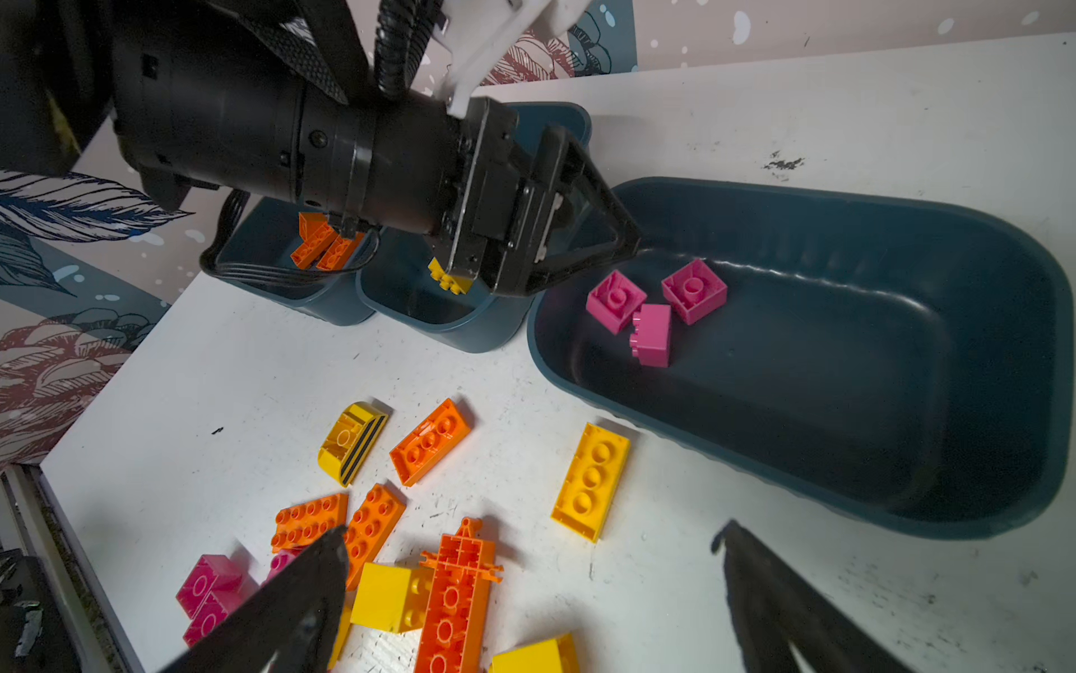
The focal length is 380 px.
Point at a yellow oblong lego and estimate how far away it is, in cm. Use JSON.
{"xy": [596, 468], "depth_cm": 25.2}
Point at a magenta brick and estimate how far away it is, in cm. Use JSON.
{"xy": [696, 293], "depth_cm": 26.7}
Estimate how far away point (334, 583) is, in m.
0.087
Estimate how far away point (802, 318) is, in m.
0.256
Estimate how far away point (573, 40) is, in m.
0.479
